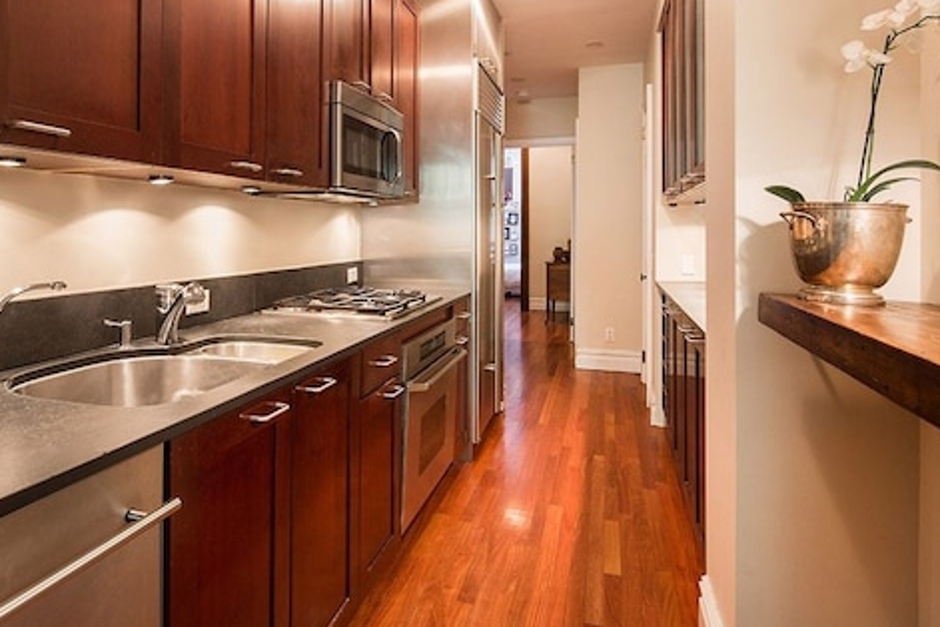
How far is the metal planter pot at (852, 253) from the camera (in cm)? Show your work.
Edge pixels: (782, 218), (909, 218)
Actual size ≈ 27.0 cm
Size in pixels = 909 - 782 = 127 px
Focal length ≈ 570 px
Depth = focal length × actual size / size in pixels = 570 × 27.0 / 127 = 121.2 cm
